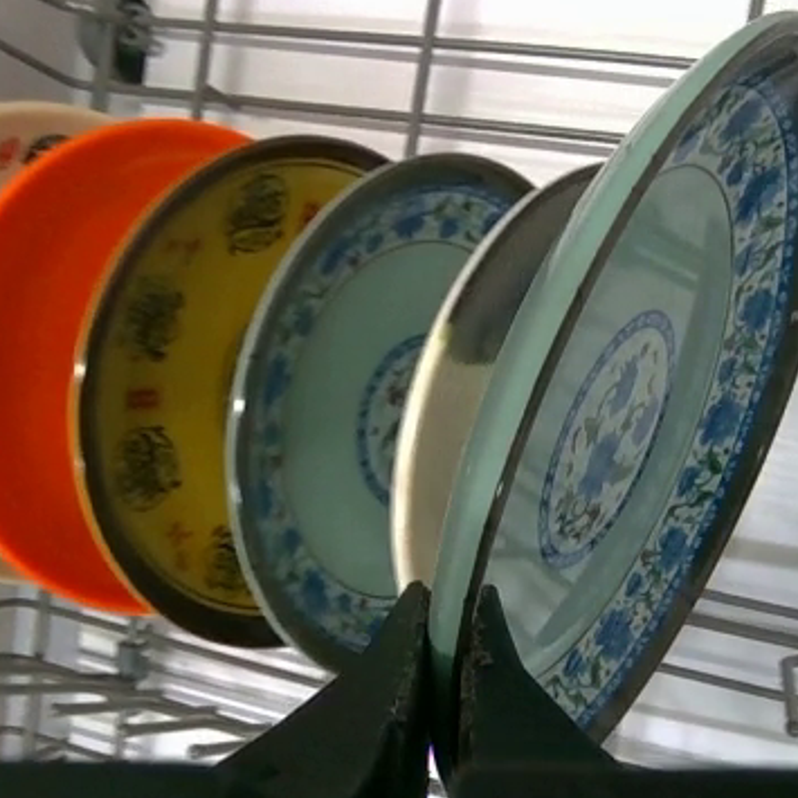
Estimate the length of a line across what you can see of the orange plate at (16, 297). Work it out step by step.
True size ≈ 12.2 cm
Edge pixels: (18, 568), (111, 126)
Size in pixels = √((111 - 18)² + (568 - 126)²) = 452 px
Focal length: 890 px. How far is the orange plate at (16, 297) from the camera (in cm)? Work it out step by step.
Distance from the camera = focal length · true size / size in pixels = 890 · 12.2 / 452 = 24.0 cm
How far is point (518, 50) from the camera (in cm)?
31.9
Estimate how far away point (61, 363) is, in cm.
24.7
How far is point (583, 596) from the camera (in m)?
0.21
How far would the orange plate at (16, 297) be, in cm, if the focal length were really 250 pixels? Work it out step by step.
Distance from the camera = focal length · true size / size in pixels = 250 · 12.2 / 452 = 6.7 cm
